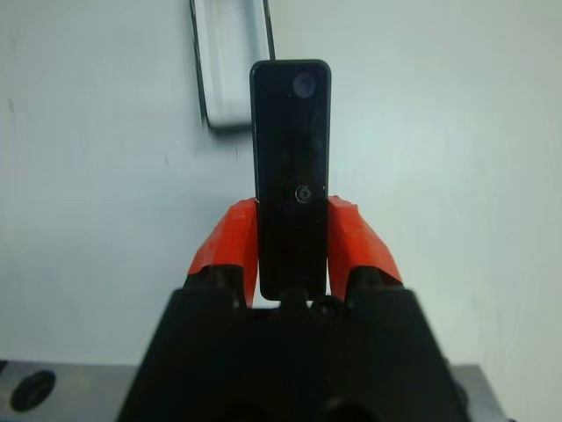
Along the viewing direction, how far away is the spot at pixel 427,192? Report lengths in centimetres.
About 18cm from the camera.
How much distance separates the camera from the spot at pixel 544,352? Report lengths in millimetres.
183mm.
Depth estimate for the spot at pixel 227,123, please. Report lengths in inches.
Close to 6in.
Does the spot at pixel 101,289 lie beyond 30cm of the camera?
Nope
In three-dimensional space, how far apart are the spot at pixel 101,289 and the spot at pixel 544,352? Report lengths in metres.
~0.31m
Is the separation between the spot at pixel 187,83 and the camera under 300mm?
Yep
